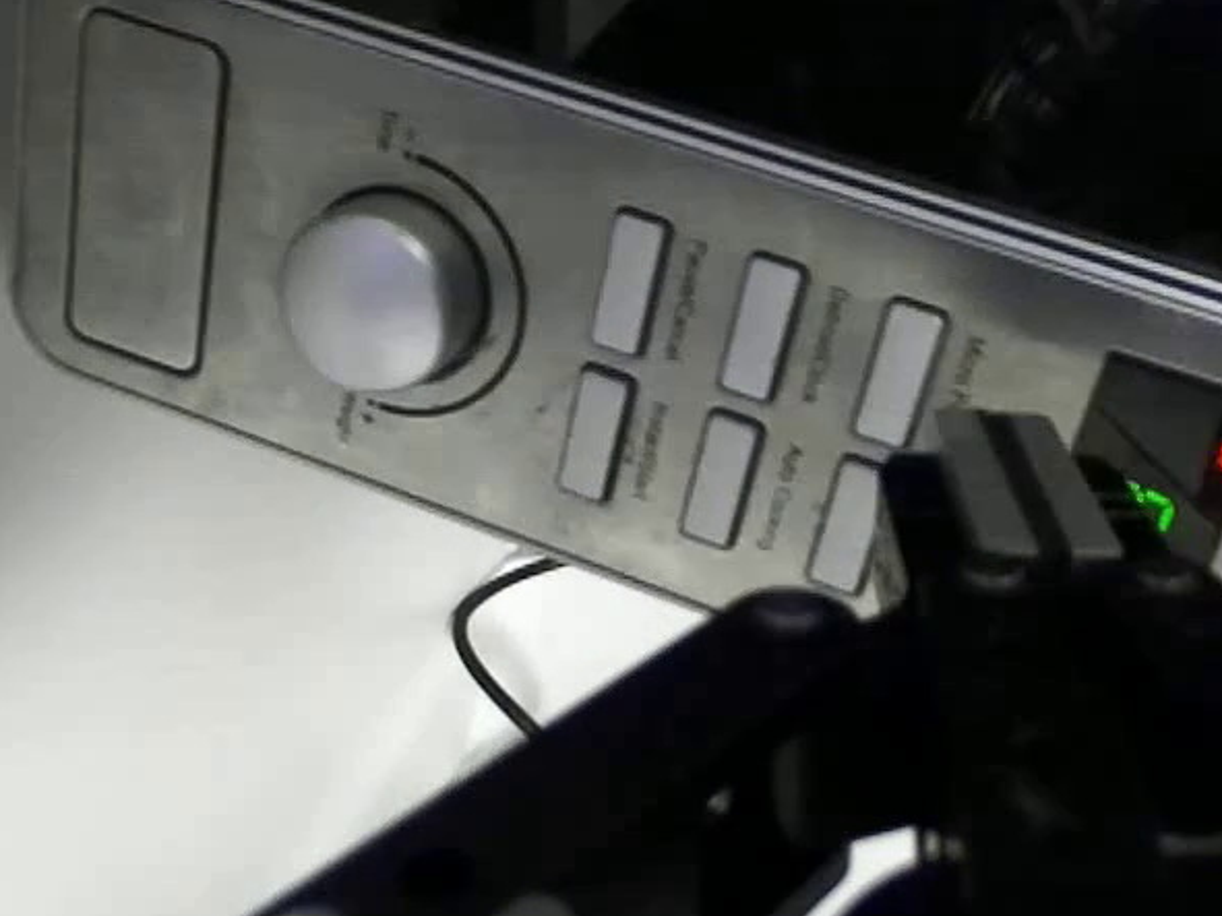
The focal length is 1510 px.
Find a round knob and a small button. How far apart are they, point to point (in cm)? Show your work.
Round knob: at (385, 265), depth ≈ 23.4 cm
Small button: at (633, 259), depth ≈ 23.1 cm
Offset in the image plane ≈ 3.9 cm
Depth offset = 23.4 − 23.1 = 0.3 cm
Total distance = √(offset in the image plane² + depth offset²) = √(3.9² + 0.3²) = 3.9 cm
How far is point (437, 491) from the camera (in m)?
0.257
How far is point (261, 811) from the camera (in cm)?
52.6
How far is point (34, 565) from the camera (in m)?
0.343
